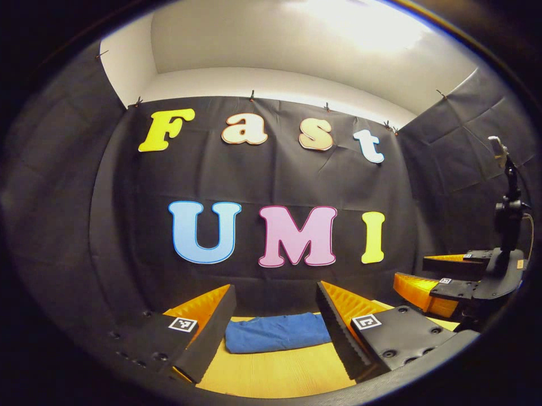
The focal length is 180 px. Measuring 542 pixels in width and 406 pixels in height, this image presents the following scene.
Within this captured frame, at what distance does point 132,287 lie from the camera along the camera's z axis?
61.0cm

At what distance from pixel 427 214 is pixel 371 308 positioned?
44.09 inches

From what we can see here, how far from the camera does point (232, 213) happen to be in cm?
74.8

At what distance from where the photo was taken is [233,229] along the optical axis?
2.416 feet

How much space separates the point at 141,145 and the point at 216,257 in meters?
0.820

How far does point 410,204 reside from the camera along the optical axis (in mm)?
836

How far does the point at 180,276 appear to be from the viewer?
2.209 ft

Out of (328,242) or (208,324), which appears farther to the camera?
(328,242)

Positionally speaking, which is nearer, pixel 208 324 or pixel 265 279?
pixel 208 324

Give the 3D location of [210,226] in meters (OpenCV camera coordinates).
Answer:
(-0.259, 0.115, 0.734)

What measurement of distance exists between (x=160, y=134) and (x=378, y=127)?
1338 mm

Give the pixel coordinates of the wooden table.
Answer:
(278, 375)

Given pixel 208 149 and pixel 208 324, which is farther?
pixel 208 149

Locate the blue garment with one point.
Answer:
(277, 333)

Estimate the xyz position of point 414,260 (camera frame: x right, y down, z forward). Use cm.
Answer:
(84.2, 37.4, 76.3)

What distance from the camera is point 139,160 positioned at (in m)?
0.769

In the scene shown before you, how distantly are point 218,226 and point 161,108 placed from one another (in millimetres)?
952

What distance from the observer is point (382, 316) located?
0.062 m

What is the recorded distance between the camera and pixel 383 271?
744 mm
